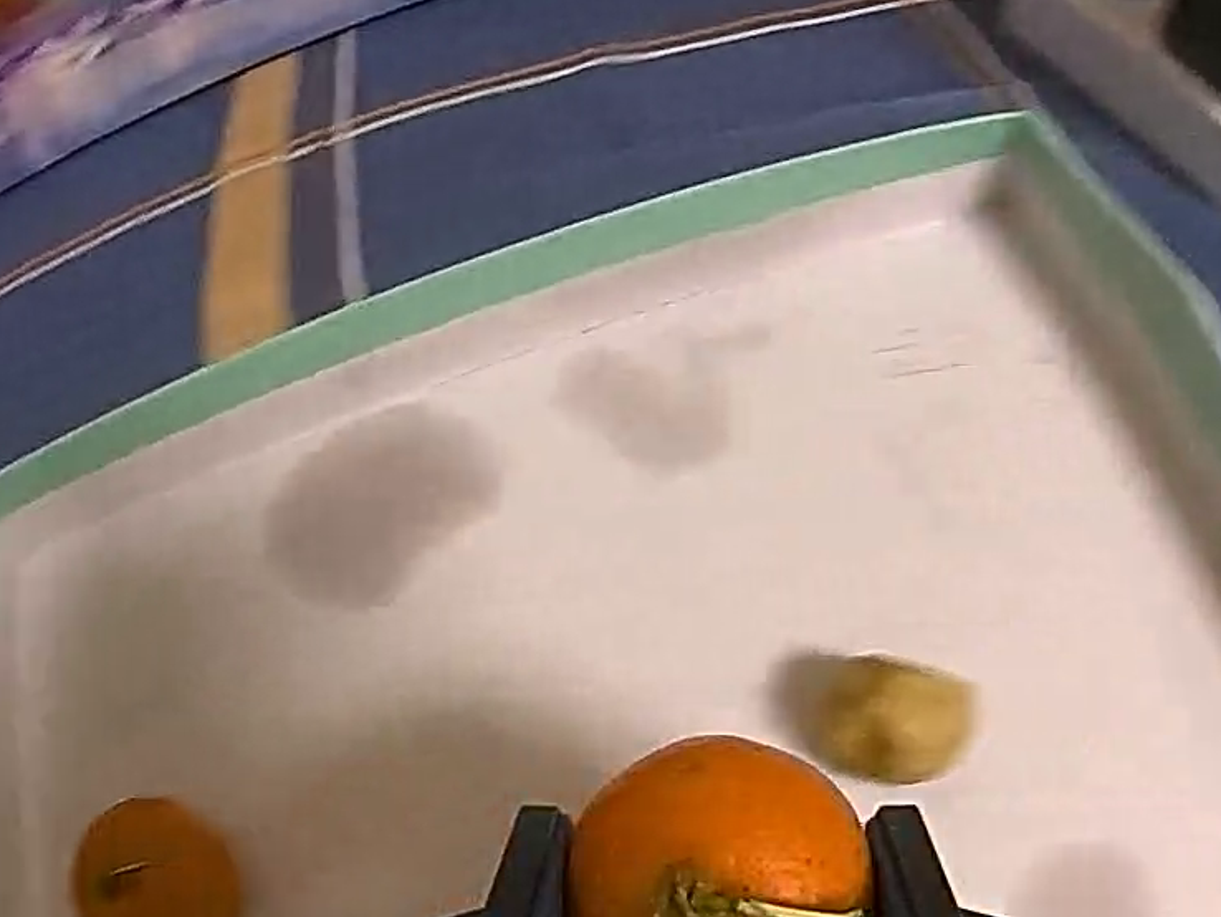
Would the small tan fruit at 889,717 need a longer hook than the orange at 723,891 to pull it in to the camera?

Yes.

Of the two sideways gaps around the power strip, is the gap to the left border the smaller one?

No.

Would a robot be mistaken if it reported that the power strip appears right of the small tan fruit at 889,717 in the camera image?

No.

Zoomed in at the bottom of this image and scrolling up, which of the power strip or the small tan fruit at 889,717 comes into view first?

The small tan fruit.

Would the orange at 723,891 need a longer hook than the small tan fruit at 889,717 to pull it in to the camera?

No.

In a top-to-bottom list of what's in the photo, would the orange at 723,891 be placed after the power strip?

Yes.

